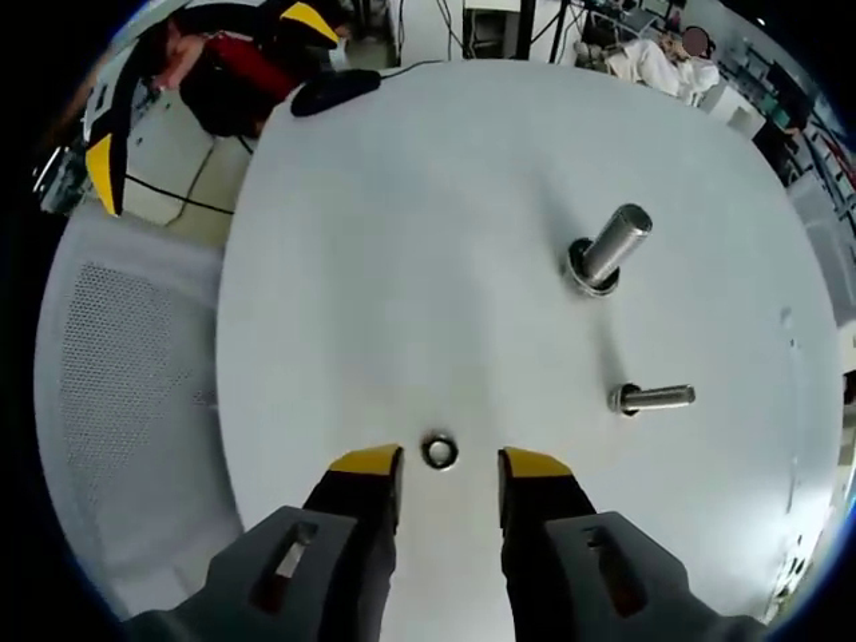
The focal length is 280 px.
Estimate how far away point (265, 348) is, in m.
0.161
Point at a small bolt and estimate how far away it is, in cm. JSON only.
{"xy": [652, 396], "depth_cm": 10.7}
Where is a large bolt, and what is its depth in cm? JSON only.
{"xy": [609, 253], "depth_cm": 12.0}
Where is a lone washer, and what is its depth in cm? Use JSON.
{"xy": [440, 451], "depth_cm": 14.0}
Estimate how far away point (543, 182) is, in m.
0.186
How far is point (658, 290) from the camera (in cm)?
15.8
